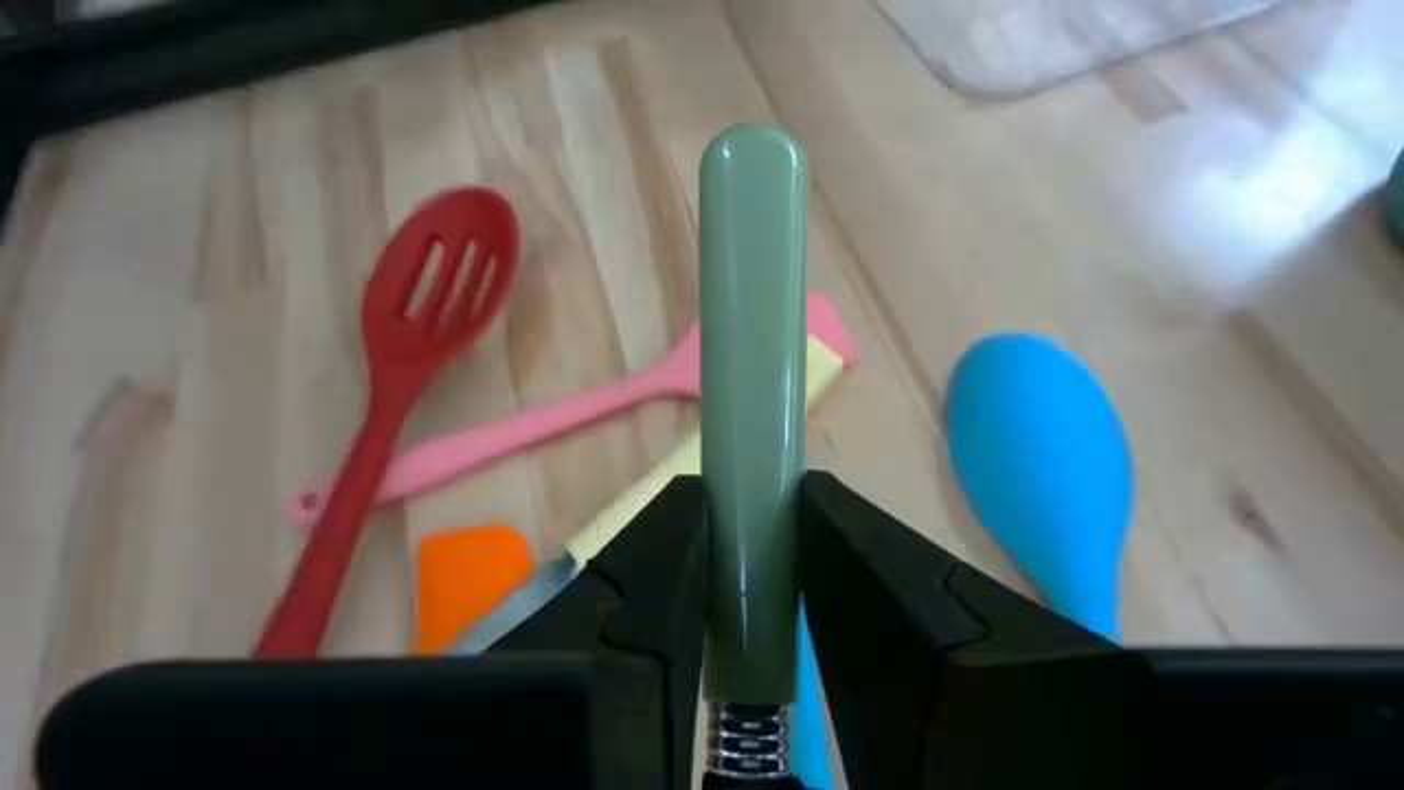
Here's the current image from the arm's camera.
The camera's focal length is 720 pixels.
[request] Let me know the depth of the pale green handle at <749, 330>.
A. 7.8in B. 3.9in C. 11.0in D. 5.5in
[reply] B. 3.9in
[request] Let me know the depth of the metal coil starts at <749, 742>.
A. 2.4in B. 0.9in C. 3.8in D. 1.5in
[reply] C. 3.8in
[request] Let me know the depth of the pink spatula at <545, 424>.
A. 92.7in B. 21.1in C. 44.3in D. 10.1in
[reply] D. 10.1in
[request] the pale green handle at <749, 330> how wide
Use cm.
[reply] 1.4cm
